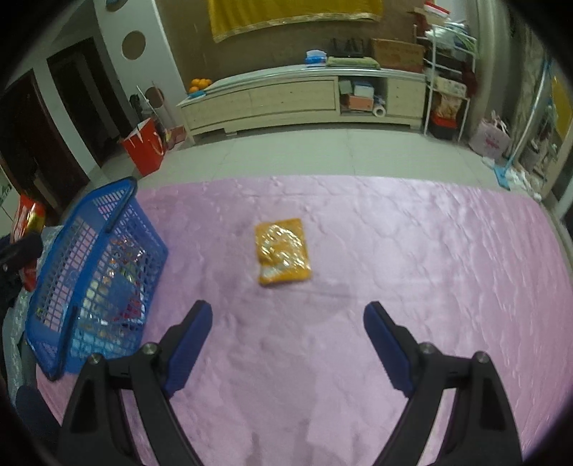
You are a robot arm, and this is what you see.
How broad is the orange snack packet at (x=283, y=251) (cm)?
Roughly 6.0 centimeters
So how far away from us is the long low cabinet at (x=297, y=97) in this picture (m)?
Roughly 1.132 meters
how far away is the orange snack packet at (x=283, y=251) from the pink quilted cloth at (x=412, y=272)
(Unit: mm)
Roughly 154 millimeters
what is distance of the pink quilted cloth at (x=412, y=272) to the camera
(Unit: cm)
Roughly 22.0 centimeters
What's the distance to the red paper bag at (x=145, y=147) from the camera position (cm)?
Roughly 121.5 centimeters
